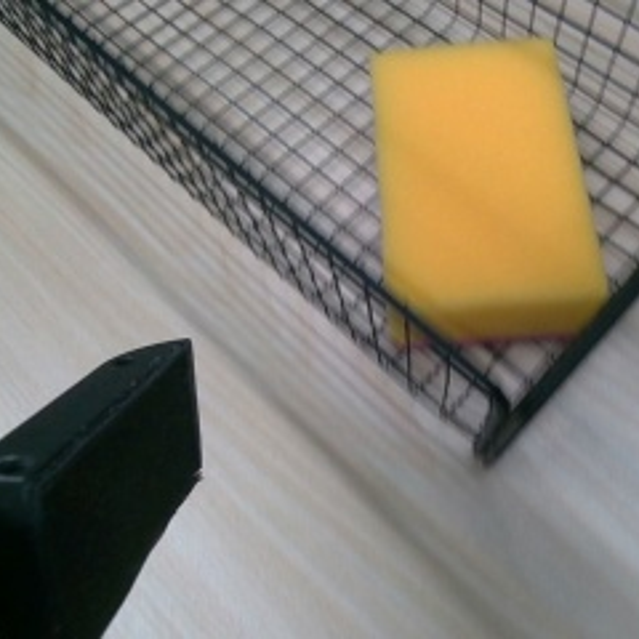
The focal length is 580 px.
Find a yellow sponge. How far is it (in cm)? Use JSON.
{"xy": [491, 243], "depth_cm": 18.5}
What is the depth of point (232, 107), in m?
0.250
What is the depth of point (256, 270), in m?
0.220
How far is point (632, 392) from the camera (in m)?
0.197
